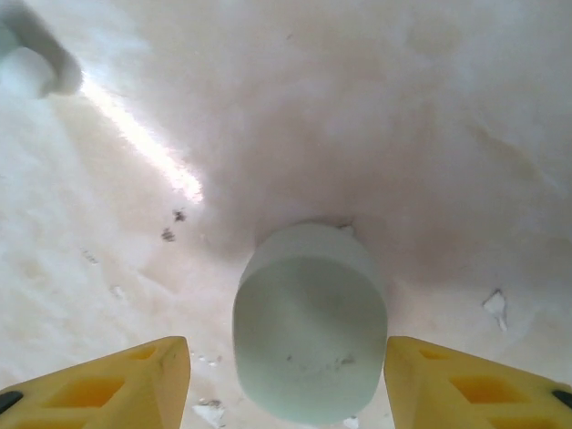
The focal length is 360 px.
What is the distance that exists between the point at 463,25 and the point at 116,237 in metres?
0.113

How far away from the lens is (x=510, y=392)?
0.216 feet

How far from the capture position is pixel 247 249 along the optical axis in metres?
0.111

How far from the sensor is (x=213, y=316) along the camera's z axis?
12.4 cm

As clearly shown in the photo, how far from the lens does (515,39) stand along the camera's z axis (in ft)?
0.267

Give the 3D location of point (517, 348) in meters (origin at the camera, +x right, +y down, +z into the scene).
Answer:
(0.076, 0.044, 0.116)

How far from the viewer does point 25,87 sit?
91 mm

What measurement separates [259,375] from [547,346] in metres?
0.094

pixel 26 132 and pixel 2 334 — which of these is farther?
pixel 2 334

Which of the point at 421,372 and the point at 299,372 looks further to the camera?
the point at 299,372

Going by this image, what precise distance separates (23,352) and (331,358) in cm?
13.0

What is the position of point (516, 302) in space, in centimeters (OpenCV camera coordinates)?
(7.1, 2.7, 10.9)

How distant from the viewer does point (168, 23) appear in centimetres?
8.8

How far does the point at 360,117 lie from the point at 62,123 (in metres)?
0.083

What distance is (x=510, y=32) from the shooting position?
8.1cm

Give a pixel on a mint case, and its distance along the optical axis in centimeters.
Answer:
(310, 330), 8.8 centimeters

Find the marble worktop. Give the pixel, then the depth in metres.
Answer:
(403, 133), 0.092 metres

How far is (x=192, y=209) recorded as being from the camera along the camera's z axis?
108mm

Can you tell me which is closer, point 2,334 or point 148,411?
point 148,411
